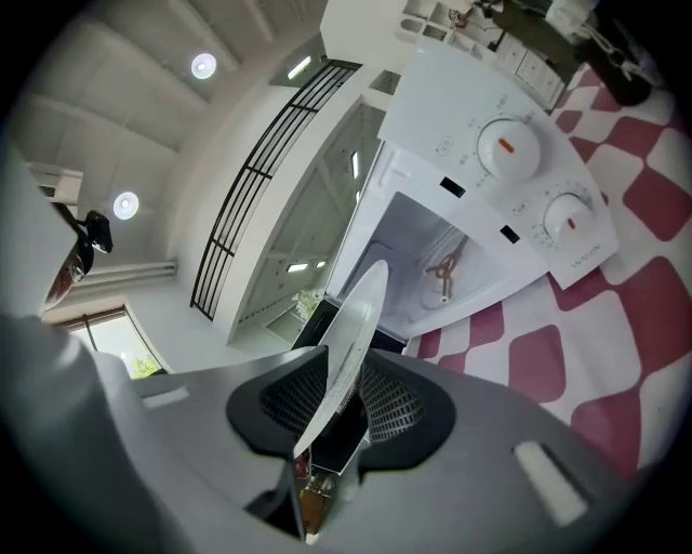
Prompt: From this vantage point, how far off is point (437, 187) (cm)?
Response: 12.8 centimetres.

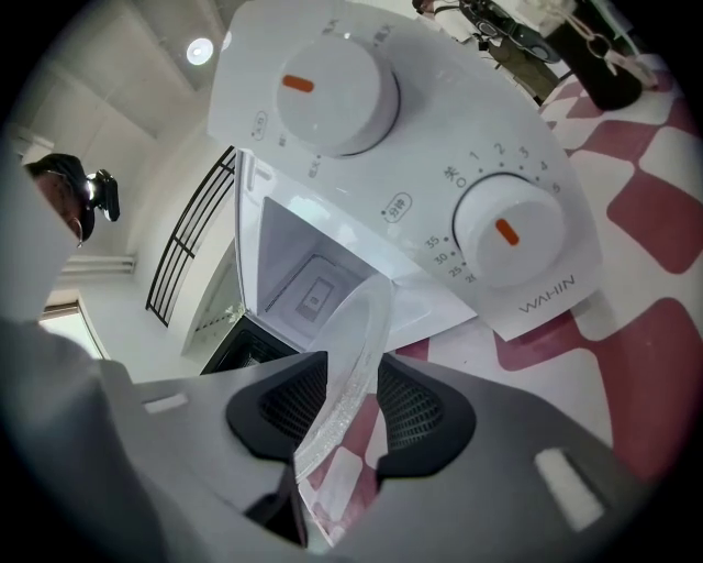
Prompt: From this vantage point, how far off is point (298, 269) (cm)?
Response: 42.2 centimetres.

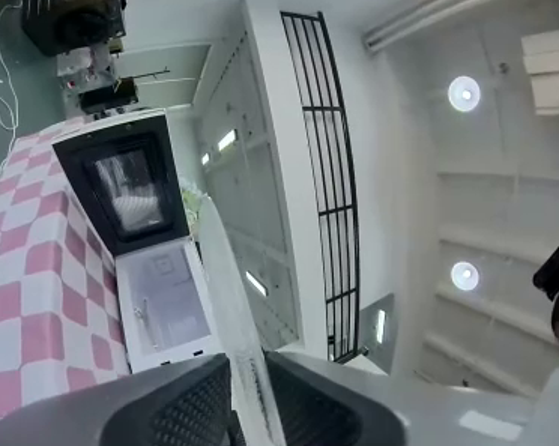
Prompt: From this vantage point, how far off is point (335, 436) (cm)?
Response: 5.8 centimetres.

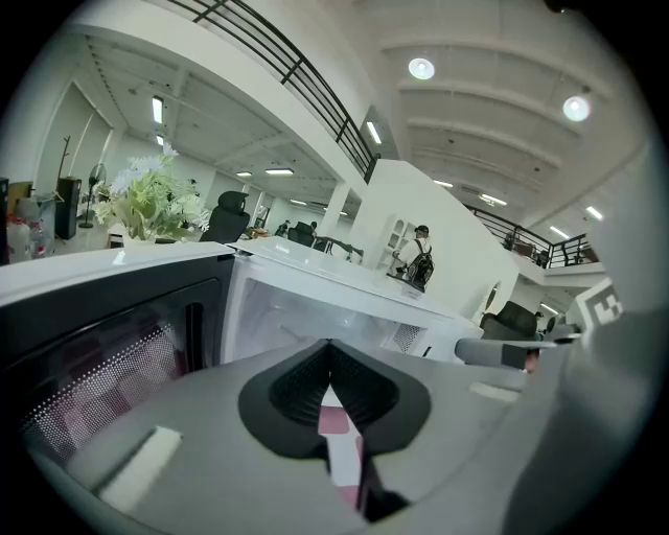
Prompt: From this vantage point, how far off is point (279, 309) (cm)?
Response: 44.7 centimetres.

